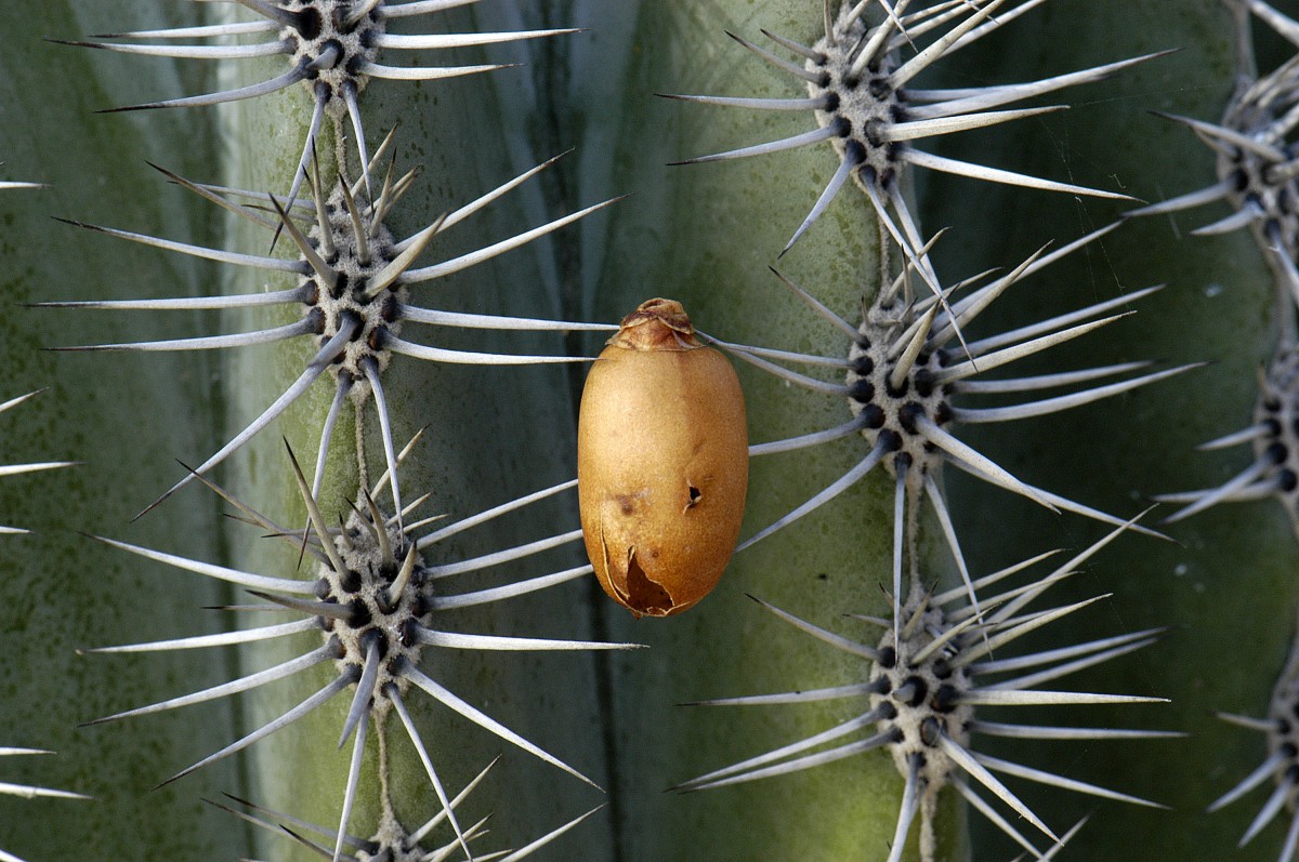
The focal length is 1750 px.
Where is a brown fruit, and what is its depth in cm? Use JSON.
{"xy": [660, 462], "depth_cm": 24.5}
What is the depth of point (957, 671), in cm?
28.2
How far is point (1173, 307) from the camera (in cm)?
32.5
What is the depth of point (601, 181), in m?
0.307
